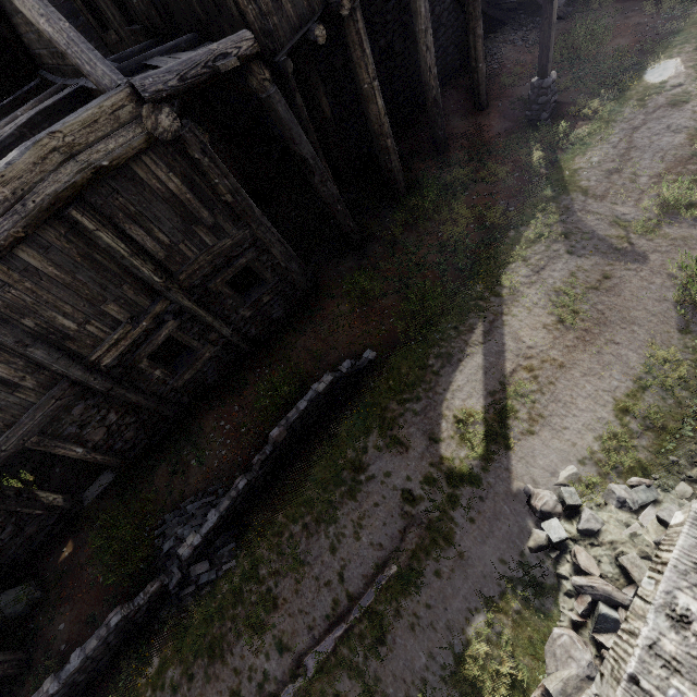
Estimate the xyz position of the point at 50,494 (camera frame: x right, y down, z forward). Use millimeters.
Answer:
(-6918, 3402, 8094)

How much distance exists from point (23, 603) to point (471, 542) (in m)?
9.51

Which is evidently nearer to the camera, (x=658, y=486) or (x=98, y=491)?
(x=658, y=486)

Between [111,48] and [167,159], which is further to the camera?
[111,48]

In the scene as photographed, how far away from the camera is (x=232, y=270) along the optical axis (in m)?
8.24

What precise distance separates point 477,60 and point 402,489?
43.3 feet

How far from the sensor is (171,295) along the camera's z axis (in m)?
7.59

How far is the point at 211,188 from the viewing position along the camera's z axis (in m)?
7.22

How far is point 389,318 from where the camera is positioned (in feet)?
29.6

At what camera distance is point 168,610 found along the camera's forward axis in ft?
21.9

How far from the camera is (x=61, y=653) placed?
6832mm

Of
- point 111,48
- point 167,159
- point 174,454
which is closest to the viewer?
point 167,159

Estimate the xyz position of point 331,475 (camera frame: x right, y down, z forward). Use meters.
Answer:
(-0.34, 2.53, 6.94)

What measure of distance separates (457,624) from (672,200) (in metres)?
9.93

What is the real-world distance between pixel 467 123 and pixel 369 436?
11.7 meters

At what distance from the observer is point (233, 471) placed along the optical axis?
26.2 feet

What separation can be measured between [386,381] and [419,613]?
4230 millimetres

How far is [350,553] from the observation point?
624 cm

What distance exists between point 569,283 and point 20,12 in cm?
1286

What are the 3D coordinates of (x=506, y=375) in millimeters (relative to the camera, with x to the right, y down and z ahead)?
(3222, 543, 7086)

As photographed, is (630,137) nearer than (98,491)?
No

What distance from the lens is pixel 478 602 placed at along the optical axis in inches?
209

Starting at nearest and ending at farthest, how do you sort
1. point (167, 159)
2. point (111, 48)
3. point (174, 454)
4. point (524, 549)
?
point (524, 549), point (167, 159), point (174, 454), point (111, 48)
